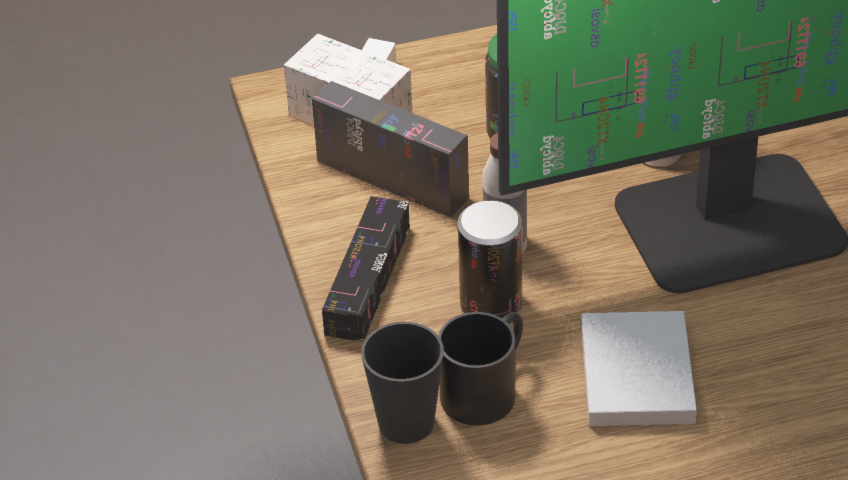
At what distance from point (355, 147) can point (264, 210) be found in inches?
48.14

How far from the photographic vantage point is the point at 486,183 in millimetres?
2255

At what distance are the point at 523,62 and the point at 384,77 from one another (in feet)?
1.190

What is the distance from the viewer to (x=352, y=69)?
2442 mm

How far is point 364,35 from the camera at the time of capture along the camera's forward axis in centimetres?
393.4

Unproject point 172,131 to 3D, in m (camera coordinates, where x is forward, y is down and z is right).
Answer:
(3.752, -0.190, -0.440)

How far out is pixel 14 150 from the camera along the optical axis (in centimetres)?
372.9

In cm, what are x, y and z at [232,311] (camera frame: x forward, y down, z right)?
(342.2, 11.4, -30.6)

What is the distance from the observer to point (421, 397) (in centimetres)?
207.7

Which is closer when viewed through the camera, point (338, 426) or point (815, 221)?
point (815, 221)

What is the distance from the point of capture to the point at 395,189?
94.20 inches

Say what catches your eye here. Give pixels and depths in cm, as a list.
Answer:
- box [366, 269]: 225.5 cm

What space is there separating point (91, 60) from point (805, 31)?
1.995 metres

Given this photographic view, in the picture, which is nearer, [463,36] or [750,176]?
[750,176]

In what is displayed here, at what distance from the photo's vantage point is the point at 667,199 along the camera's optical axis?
2.363 meters

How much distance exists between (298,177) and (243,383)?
939 millimetres

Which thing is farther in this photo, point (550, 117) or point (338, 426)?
point (338, 426)

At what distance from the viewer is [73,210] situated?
142.13 inches
